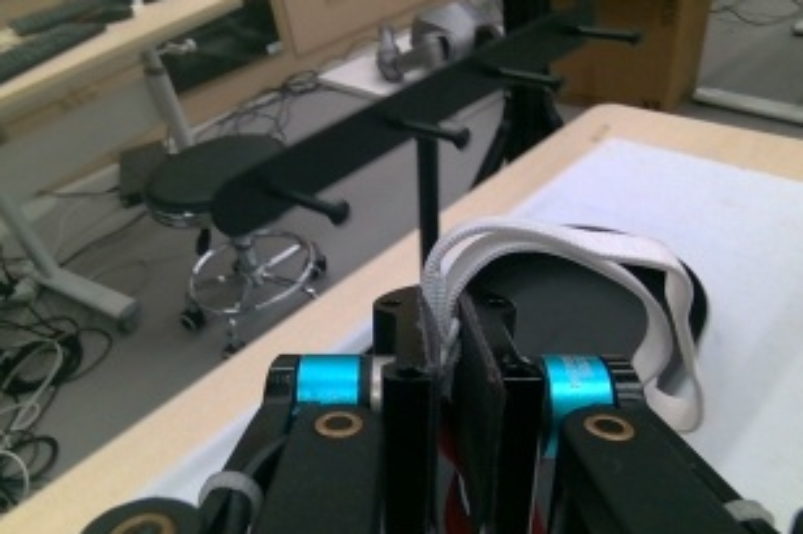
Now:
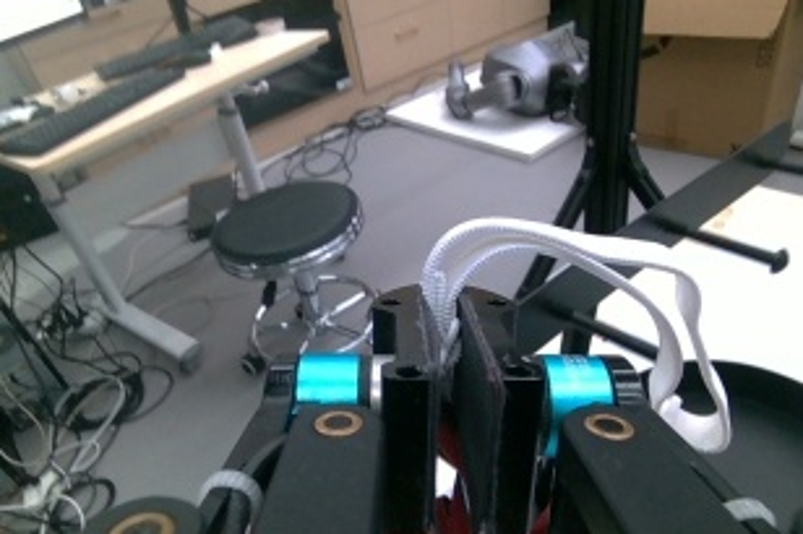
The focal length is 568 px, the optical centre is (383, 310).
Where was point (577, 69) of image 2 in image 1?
[500, 30]
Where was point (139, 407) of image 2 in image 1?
[78, 368]
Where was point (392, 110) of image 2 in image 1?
[324, 74]
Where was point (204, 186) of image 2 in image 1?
[135, 152]
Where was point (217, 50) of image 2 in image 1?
[139, 5]
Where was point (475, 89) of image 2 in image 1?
[405, 52]
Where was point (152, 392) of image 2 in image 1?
[90, 352]
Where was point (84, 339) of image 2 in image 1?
[17, 306]
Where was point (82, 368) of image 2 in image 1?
[16, 333]
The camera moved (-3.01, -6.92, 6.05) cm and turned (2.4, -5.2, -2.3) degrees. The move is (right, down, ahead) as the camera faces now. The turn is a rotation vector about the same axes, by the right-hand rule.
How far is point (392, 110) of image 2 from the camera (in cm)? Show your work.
In image 1: (324, 74)
Lens distortion: small
With the camera's turn undone = (324, 74) rotated by (-2.4, 5.2, 2.3) degrees = (385, 101)
Parallax in y = 101 - 110 = -9 px, too small to triangulate
Depth by eye: about 270.6 cm
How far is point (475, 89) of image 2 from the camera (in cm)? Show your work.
In image 1: (405, 52)
Lens distortion: small
With the camera's turn undone = (405, 52) rotated by (-2.4, 5.2, 2.3) degrees = (466, 80)
Parallax in x = 466 - 475 = -9 px, too small to triangulate
Depth by eye: about 237.7 cm
